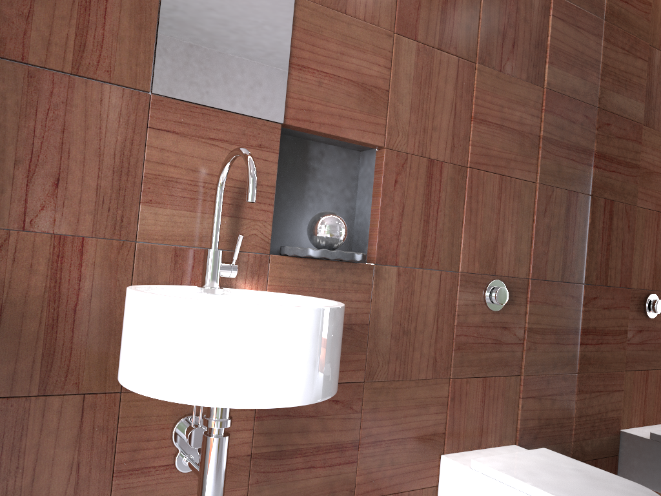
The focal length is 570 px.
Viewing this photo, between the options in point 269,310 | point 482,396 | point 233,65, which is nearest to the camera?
point 269,310

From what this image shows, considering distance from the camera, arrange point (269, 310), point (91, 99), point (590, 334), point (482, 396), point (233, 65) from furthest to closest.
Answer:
point (590, 334) → point (482, 396) → point (233, 65) → point (91, 99) → point (269, 310)

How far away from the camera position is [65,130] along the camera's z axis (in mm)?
1133

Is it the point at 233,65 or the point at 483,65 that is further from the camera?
the point at 483,65

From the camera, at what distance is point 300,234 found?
156 centimetres

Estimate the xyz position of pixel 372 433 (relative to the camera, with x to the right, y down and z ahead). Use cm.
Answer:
(12, 51, 156)

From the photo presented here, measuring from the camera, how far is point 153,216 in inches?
48.4

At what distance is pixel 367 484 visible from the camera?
155 cm

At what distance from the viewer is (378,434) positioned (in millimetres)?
1569

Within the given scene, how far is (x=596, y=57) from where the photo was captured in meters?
2.04

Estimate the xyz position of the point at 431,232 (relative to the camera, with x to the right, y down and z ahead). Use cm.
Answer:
(29, -5, 166)

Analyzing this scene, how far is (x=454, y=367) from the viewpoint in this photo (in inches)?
67.4

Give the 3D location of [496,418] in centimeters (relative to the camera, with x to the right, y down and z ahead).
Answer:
(52, 54, 181)

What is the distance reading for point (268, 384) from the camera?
0.92 meters

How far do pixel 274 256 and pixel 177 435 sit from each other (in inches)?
18.0

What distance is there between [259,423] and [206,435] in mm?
259

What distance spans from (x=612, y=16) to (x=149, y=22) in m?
1.65

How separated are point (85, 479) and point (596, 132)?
6.29 feet

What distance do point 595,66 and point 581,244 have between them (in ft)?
2.09

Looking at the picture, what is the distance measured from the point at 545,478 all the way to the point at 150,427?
101 cm

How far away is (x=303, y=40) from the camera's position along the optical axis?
1.42m

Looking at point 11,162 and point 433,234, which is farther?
point 433,234

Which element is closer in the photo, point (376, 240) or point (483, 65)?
point (376, 240)
